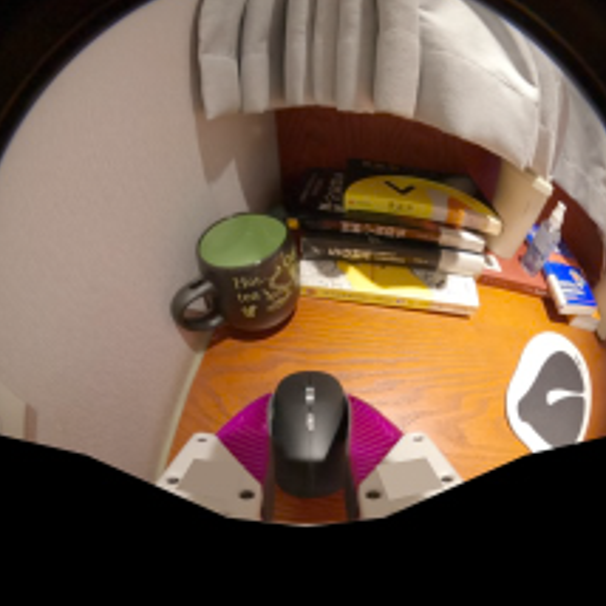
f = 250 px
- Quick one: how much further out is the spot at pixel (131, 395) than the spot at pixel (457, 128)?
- Around 3.8 cm
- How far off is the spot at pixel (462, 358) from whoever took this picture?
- Around 22.0 cm
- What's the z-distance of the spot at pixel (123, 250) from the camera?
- Around 12.7 cm
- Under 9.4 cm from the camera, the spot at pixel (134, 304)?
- No
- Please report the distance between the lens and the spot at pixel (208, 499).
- Around 5.6 cm
